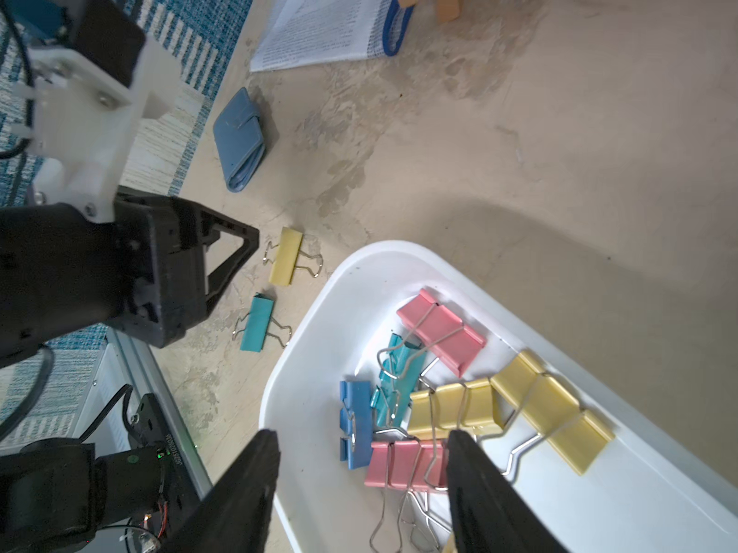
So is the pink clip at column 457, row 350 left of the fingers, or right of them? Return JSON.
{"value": "right"}
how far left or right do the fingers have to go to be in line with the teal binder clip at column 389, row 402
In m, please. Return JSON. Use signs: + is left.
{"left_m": -0.017}
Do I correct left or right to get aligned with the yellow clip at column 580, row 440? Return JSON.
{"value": "right"}
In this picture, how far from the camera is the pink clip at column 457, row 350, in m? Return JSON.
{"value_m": 0.183}
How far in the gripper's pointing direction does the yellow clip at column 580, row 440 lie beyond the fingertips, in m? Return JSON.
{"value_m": 0.036}
